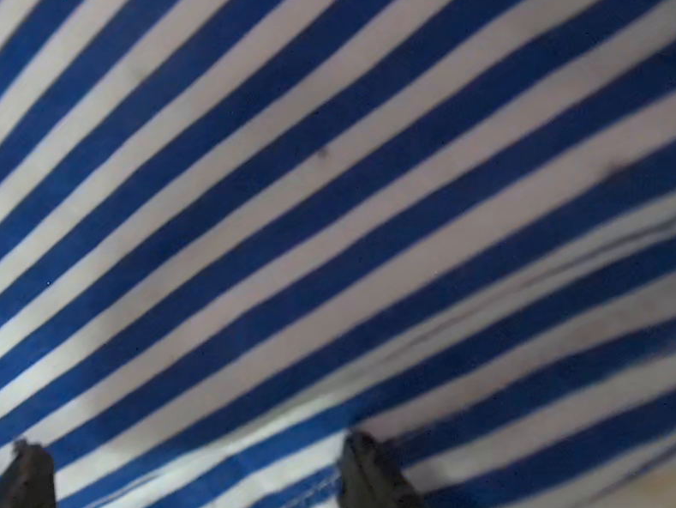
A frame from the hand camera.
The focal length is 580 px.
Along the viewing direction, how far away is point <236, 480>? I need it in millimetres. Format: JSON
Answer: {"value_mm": 110}
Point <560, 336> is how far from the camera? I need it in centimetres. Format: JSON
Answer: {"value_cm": 9.2}
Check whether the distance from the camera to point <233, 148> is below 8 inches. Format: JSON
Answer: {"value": true}
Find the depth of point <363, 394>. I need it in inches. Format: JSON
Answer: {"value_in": 3.9}
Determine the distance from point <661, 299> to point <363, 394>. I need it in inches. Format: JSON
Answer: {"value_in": 1.6}
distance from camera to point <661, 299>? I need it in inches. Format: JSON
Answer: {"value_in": 3.5}
